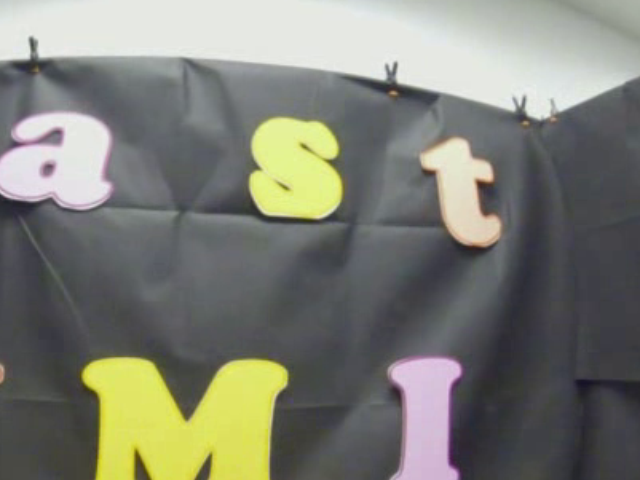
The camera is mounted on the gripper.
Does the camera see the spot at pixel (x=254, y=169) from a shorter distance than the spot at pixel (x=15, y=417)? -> nope
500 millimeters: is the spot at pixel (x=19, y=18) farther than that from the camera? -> yep
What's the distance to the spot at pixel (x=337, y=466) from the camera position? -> 856 millimeters
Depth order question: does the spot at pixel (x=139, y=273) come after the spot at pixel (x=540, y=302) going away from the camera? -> nope
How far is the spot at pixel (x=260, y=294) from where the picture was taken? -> 928 millimeters
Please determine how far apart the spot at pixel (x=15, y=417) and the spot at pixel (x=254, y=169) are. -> 711 millimeters
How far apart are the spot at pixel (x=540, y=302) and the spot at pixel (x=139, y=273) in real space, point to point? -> 887 millimeters
